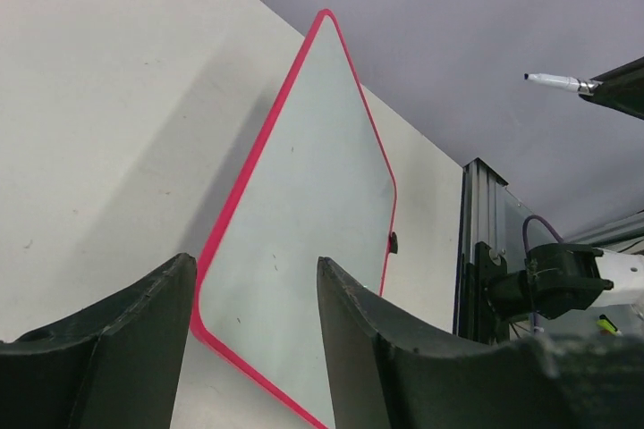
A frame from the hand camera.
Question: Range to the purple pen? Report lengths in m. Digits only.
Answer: Purple pen not visible.

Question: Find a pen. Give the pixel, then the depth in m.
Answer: <556, 82>, 0.279 m

